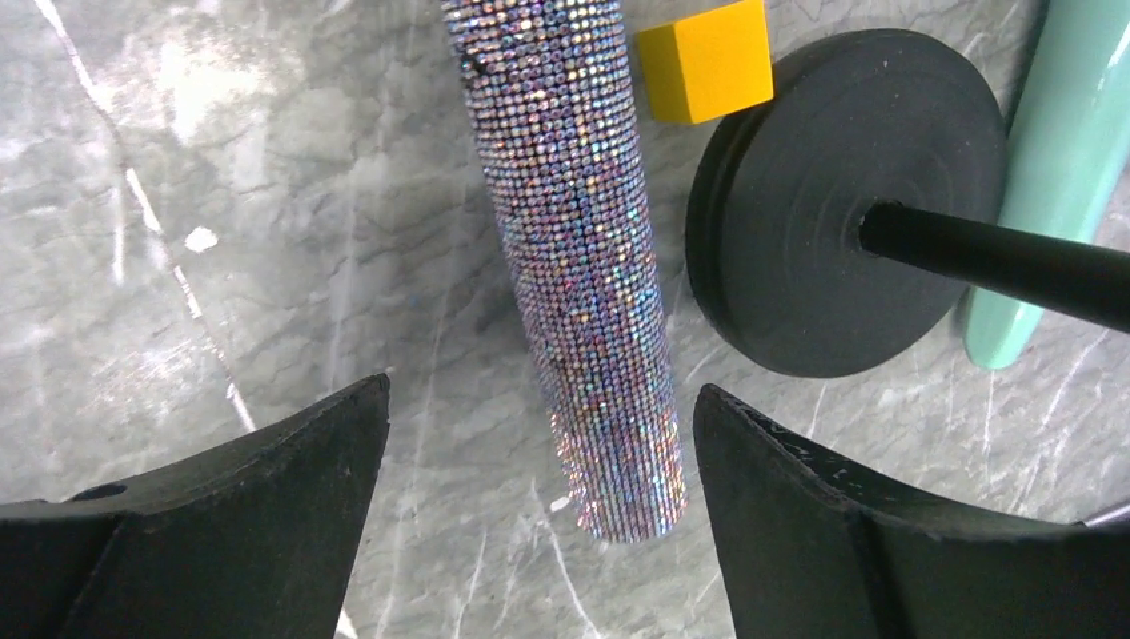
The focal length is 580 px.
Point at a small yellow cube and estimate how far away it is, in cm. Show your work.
Position in the image: (704, 52)
Endpoints: (645, 83), (767, 47)
Size in the image = sqrt((767 - 645)^2 + (83 - 47)^2) = 127 px
True size: about 3.3 cm
Depth = focal length * true size / size in the image = 580 * 3.3 / 127 = 15.1 cm
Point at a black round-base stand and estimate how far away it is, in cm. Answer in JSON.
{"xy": [873, 139], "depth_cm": 17.1}
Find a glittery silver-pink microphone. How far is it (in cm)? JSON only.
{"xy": [539, 49], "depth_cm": 11.4}
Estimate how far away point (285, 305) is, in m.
0.159
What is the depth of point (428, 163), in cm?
15.6
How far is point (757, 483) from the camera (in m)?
0.100
